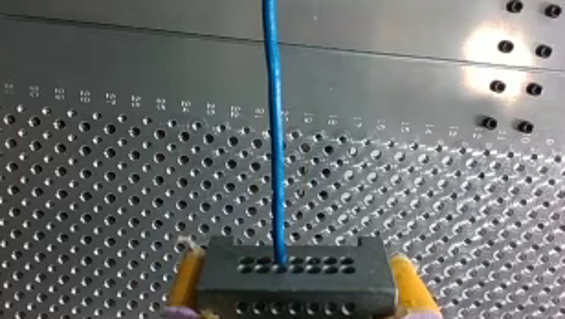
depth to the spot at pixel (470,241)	47.9 cm.
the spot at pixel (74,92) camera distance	44.7 cm.
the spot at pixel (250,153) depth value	45.9 cm.
